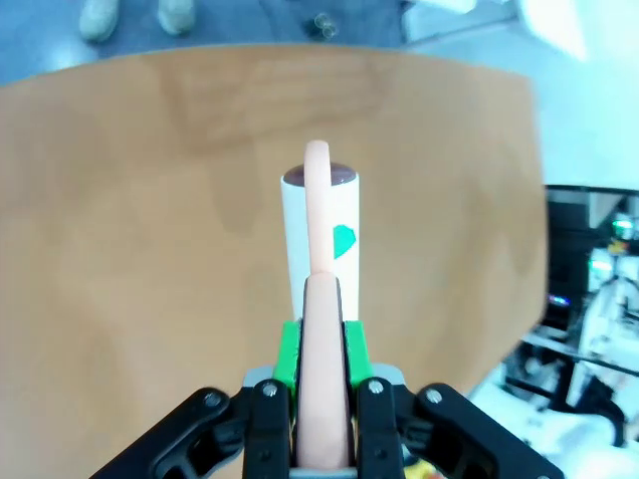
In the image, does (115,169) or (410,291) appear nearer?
(115,169)

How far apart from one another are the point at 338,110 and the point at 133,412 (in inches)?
14.90

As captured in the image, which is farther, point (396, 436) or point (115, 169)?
point (115, 169)

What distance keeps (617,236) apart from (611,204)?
381 mm

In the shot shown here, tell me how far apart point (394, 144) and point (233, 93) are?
0.702 ft

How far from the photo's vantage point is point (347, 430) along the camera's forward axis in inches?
3.64

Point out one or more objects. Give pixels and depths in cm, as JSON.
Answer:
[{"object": "lint roller", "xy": [320, 225], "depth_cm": 14.8}, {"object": "table", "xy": [139, 231], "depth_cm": 28.4}]

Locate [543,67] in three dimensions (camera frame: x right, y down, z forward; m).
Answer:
(0.834, -0.645, 1.073)

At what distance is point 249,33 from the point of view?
105.3cm

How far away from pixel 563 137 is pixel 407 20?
2.883 feet

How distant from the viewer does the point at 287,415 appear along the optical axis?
89mm

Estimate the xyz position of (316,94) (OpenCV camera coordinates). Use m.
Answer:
(-0.003, -0.154, 0.369)

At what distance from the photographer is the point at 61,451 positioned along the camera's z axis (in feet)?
0.81

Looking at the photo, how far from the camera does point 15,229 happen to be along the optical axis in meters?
0.22

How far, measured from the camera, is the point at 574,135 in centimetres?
107.5

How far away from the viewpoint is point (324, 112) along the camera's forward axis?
375 mm

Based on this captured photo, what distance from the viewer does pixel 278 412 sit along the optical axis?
0.09 metres

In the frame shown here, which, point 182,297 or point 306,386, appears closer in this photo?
point 306,386
